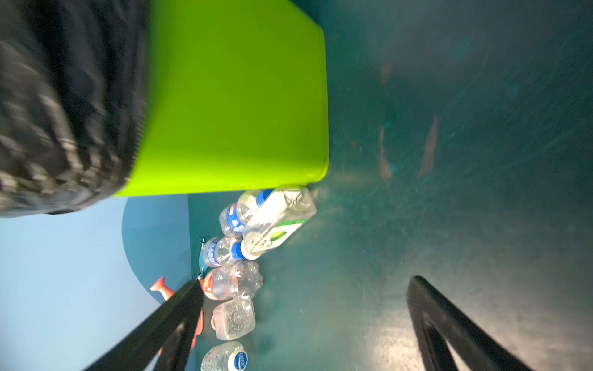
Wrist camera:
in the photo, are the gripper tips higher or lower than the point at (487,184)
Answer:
lower
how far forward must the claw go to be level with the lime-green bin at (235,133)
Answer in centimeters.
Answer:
13.2
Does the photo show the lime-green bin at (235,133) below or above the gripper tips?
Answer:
above
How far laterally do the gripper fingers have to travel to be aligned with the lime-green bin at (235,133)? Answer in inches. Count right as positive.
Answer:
-2.2
